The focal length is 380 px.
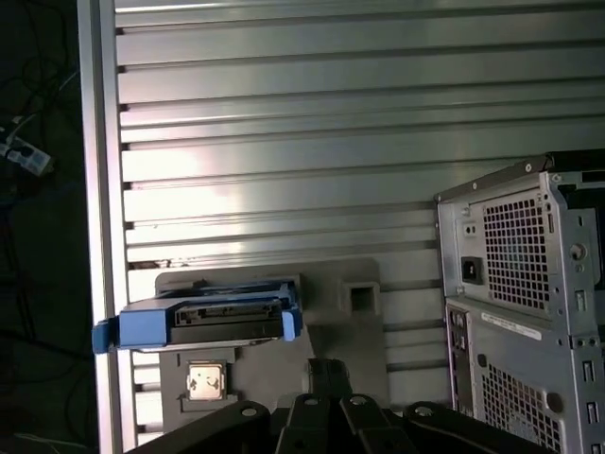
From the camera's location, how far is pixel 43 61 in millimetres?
1209

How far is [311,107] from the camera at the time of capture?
380 millimetres

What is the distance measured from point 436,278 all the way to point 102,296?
13.09 inches

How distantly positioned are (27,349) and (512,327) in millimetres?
1406

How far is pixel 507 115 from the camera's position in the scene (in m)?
0.39

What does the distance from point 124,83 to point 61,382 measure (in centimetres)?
117.6

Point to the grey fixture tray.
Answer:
(354, 276)

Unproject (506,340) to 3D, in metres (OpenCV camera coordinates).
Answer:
(0.145, 0.078, 0.264)

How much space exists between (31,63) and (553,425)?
1.57 meters

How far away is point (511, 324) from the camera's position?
253mm

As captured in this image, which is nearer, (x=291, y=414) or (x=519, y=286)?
(x=291, y=414)

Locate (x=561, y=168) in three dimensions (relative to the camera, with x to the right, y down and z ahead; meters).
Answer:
(0.147, -0.036, 0.210)

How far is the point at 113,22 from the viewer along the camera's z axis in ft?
1.24

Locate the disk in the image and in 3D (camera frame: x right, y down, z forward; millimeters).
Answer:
(222,322), at (-46, 52, 215)

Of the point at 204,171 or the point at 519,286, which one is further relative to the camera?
the point at 204,171

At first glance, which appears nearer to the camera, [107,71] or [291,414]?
[291,414]

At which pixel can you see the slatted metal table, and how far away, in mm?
(332, 142), 379 mm

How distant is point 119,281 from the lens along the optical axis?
368 mm

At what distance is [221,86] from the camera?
1.243 ft

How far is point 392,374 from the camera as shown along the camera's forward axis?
1.214 feet
